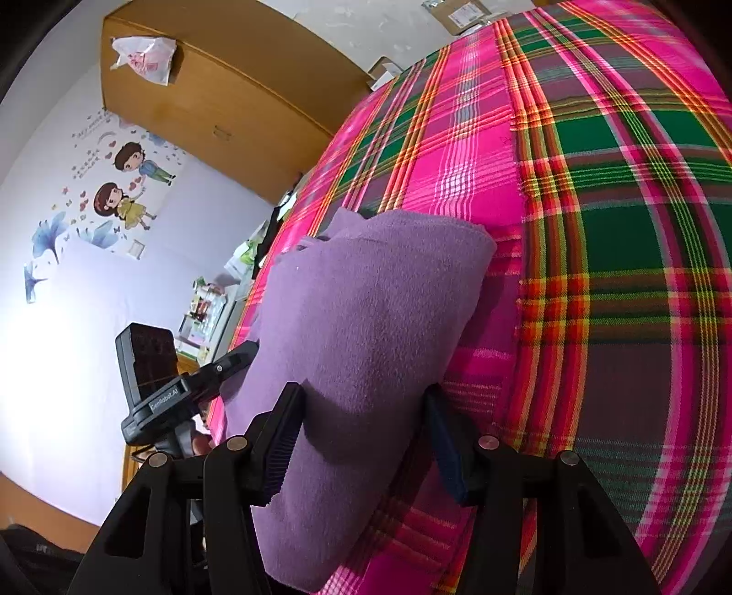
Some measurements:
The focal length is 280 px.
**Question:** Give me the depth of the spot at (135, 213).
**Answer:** 113.4 centimeters

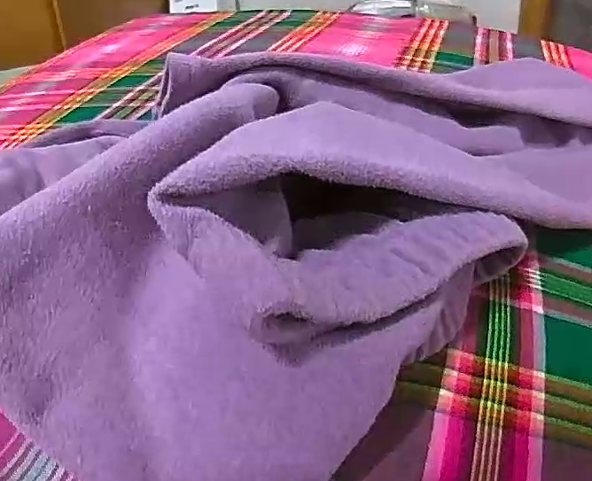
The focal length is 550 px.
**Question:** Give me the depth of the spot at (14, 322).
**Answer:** 12.7 centimeters

